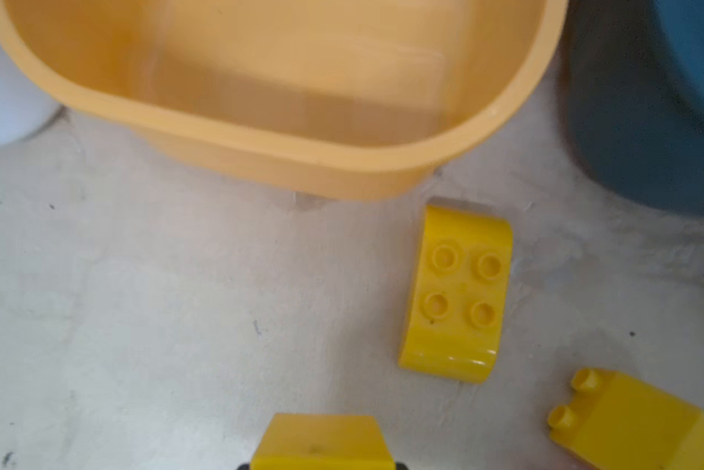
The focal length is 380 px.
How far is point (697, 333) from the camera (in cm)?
14.6
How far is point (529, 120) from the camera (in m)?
0.160
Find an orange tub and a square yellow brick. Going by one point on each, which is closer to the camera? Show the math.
Orange tub: at (306, 71), depth ≈ 16.5 cm
Square yellow brick: at (644, 436), depth ≈ 12.0 cm
Comparison: 12.0 < 16.5
Closer: square yellow brick
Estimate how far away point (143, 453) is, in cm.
15.6
